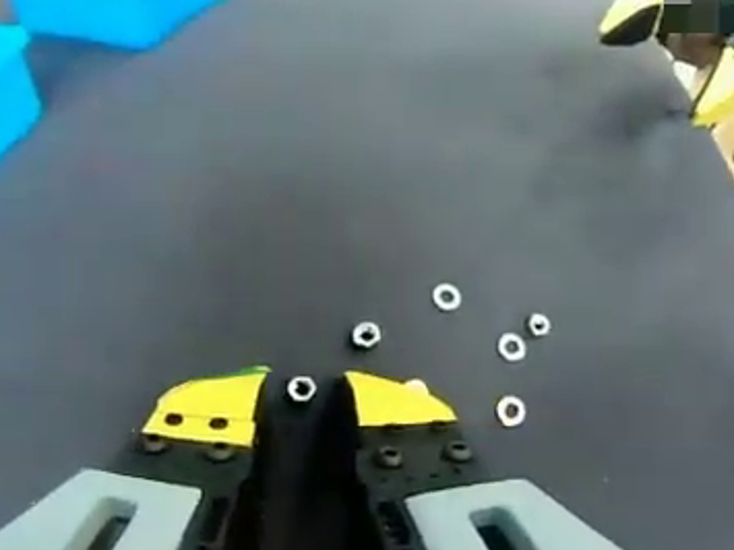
How far does the spot at pixel [232, 65] lie from the point of view of this shot (centimeters)? Round it. about 22 cm
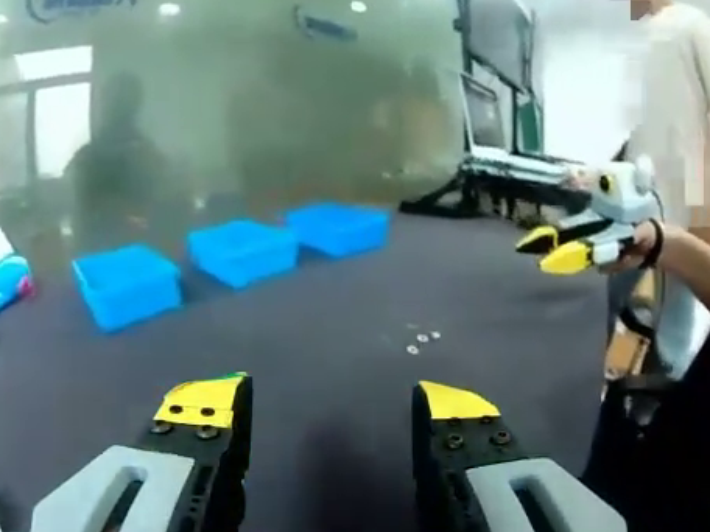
How far does the spot at pixel [148, 451] lie from the point of view of this shot (centimeters)? Round it. about 5 cm
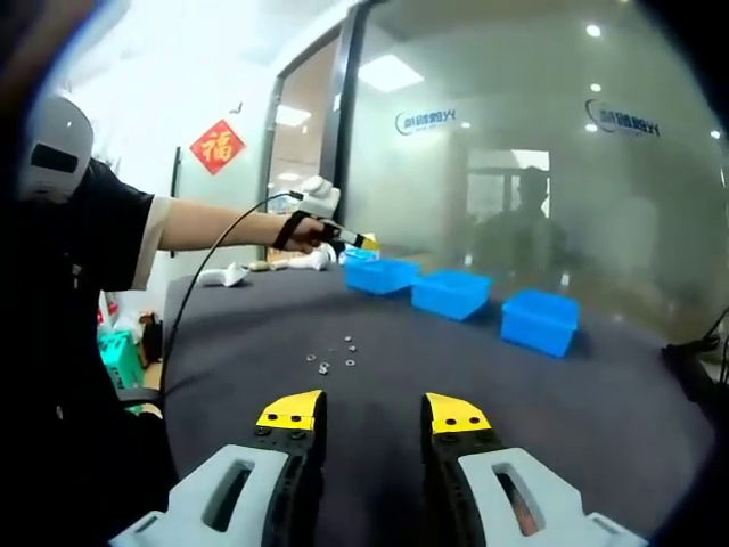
How far does the loose hardware at [324, 370] lie from the point of view of this shot (centimeters)? Round it. about 24 cm
